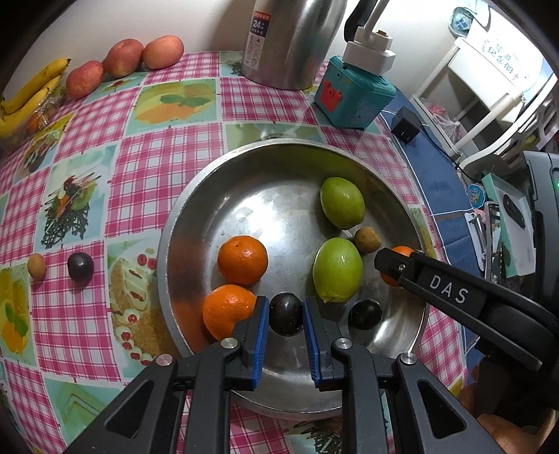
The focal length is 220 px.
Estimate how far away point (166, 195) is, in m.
0.171
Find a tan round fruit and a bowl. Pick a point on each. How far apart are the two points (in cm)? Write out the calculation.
Tan round fruit: pixel (367, 241), depth ~ 18.6 cm
Bowl: pixel (261, 191), depth ~ 19.3 cm
Difference across the image ~ 10.8 cm
Depth difference = 19.3 - 18.6 = 0.7 cm
Total distance = sqrt(difference across the image**2 + depth difference**2) = sqrt(10.8**2 + 0.7**2) = 10.8 cm
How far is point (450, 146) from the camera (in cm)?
37.5
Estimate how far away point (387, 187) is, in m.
0.197
